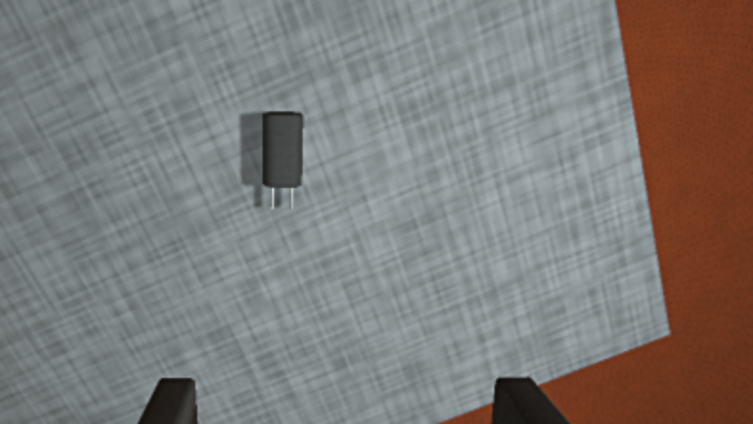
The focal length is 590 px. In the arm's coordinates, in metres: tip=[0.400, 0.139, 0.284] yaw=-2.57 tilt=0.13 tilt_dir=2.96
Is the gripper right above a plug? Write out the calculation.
Plug: at (282, 152)
Going straight down, the gripper lands at: (274, 171)
Error right in the image ≈ 0.005 m
Error up in the image ≈ 0.011 m
Image right, in the arm's axes = (cos(yaw), sin(yaw)) = (cos(-2.57), sin(-2.57)) = (-0.841, -0.541)
Image up, in the arm's axes = (-sin(yaw), cos(yaw)) = (0.541, -0.841)
Move = error right · image right + error up · image up = 0.005 · (-0.841, -0.541) + 0.011 · (0.541, -0.841) = (0.002, -0.012) m
Target = tip + move = (0.400, 0.139) + (0.002, -0.012) = (0.402, 0.127) m
Distance to move = √(0.002² + (-0.012)²) = 0.012 m
Lined up (within 0.02 m)? 0.012 < 0.02, so yes
